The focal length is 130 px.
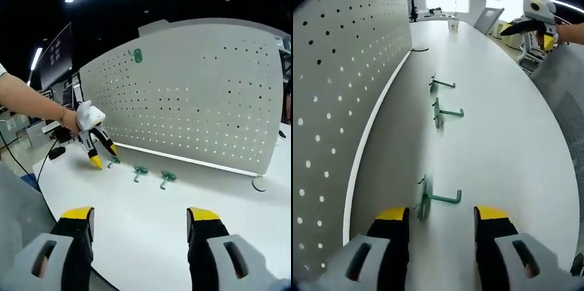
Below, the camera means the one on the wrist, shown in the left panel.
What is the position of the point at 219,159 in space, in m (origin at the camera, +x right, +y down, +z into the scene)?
(0.201, 0.037, 0.305)

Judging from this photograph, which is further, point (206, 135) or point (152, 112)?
point (152, 112)

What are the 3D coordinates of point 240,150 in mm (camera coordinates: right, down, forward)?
(240, 9, 259)

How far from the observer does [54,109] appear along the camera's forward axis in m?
0.312

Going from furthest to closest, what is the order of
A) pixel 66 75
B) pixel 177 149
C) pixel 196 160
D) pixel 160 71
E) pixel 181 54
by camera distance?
pixel 66 75
pixel 177 149
pixel 196 160
pixel 160 71
pixel 181 54

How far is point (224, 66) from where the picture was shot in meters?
0.200

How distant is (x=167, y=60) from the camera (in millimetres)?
267

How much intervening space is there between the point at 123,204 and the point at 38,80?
17.568 ft

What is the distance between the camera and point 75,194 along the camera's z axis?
0.941ft

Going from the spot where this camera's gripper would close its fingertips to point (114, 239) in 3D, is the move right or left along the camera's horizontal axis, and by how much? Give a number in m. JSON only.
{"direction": "left", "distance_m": 0.056}

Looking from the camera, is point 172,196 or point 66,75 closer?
point 172,196

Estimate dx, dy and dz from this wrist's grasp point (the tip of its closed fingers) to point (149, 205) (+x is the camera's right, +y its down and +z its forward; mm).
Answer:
(5, 65, 120)

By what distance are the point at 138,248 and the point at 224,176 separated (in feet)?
0.873

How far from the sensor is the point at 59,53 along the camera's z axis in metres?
0.529

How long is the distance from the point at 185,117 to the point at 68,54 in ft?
2.418

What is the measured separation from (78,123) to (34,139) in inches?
170.50

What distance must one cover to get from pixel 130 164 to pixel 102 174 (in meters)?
0.092

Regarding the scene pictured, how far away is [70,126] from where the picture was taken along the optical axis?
354mm

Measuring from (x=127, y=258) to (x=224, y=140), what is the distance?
32.4 centimetres

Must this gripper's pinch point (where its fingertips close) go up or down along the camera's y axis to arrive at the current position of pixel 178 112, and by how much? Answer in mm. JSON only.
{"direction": "up", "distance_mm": 147}

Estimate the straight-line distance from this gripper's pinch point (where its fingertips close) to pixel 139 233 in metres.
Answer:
0.115

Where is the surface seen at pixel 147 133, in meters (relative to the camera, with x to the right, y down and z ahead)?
(0.005, -0.038, 0.415)

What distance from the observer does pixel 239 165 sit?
10.79 inches

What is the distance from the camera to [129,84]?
367 millimetres

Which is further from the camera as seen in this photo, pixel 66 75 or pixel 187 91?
pixel 66 75

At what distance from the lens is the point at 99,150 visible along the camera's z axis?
0.514 m

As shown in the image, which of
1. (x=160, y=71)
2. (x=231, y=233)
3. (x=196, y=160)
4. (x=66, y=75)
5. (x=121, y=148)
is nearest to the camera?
(x=231, y=233)
